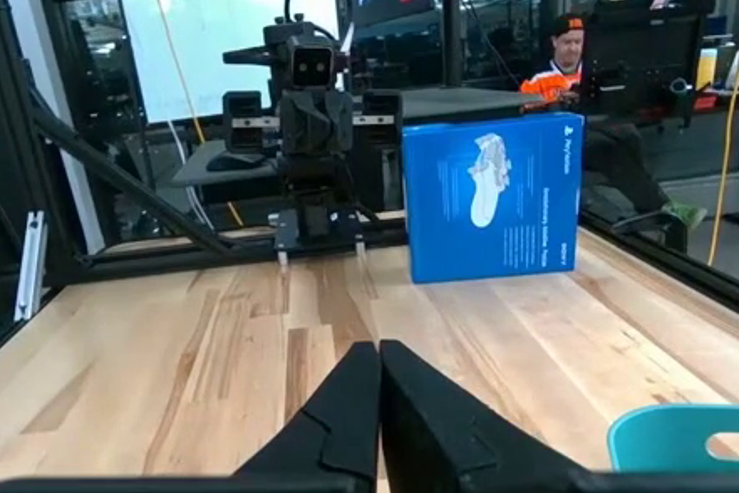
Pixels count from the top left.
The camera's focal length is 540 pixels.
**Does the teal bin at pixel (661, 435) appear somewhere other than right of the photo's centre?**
no

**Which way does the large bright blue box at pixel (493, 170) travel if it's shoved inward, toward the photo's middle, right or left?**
left

